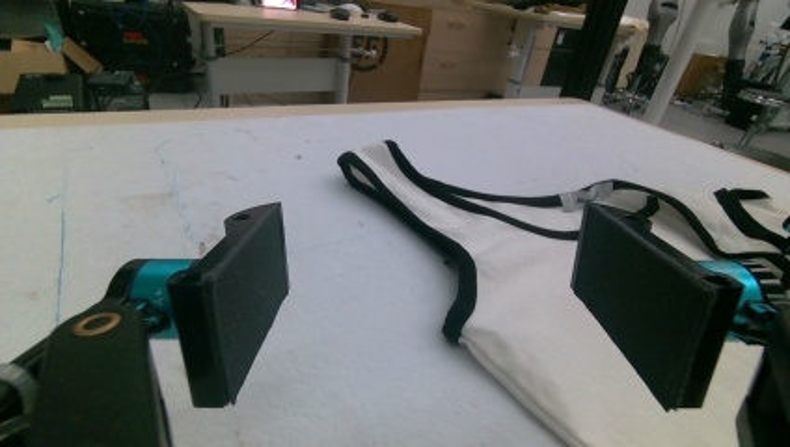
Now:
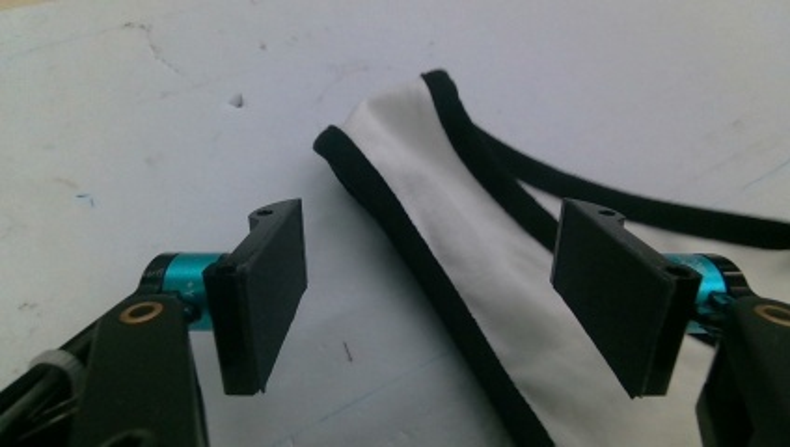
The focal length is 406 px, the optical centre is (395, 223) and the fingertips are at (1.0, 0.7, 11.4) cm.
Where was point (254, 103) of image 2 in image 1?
[304, 159]
